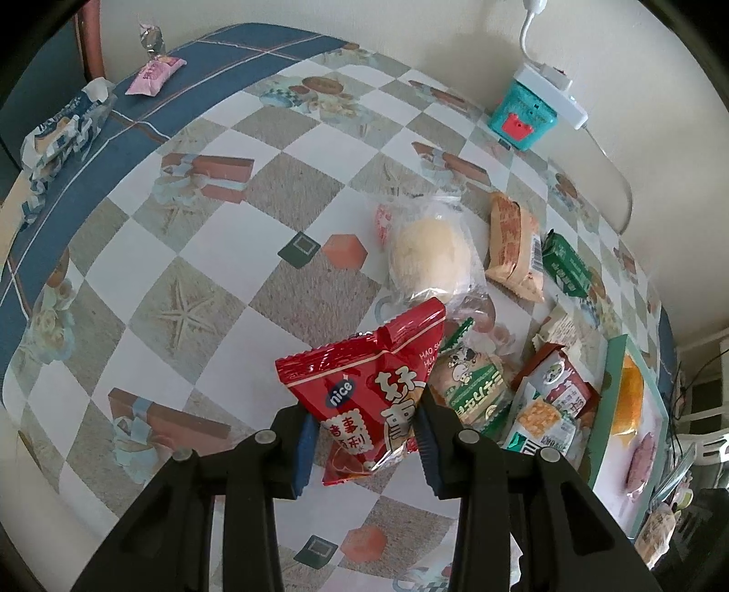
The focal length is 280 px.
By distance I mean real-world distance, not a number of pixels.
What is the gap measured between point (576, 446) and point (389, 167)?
33.6 centimetres

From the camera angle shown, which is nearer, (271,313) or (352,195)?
(271,313)

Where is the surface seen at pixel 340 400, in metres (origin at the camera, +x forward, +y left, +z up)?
(0.093, 0.008, -0.030)

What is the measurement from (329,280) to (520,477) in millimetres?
156

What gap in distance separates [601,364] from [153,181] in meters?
0.502

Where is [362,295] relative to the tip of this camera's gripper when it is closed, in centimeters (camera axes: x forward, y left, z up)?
(5.7, 0.0, 4.7)

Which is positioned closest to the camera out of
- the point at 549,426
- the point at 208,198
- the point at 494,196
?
the point at 549,426

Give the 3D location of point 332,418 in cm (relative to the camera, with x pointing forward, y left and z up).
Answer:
(9.2, 1.1, -3.7)

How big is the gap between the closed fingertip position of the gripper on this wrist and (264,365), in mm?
66

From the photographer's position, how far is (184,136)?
187 millimetres

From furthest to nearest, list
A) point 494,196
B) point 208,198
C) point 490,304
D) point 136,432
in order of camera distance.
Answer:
1. point 494,196
2. point 490,304
3. point 208,198
4. point 136,432

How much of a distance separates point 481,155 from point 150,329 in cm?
37.3

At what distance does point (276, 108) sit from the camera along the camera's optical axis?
221 mm

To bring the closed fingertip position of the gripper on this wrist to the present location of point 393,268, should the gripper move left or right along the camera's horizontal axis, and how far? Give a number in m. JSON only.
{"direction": "right", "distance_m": 0.020}

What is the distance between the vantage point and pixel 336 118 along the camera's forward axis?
0.772 ft

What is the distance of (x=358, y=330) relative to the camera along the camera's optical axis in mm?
180

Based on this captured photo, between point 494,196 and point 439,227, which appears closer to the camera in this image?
point 439,227

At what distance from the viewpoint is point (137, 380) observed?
0.431 feet

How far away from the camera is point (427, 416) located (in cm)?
9.1

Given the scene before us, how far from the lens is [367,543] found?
13.9 centimetres

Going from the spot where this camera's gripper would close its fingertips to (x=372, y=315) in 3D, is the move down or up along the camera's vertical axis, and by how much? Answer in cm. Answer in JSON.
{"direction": "up", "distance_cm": 3.3}

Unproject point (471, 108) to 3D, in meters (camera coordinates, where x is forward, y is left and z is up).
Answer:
(0.322, -0.167, 0.315)

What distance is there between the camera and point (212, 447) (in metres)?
0.135

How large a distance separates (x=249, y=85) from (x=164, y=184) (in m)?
0.171

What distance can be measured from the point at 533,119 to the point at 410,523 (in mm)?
466

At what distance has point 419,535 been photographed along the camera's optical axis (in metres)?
0.148

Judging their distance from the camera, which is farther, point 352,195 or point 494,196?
point 494,196
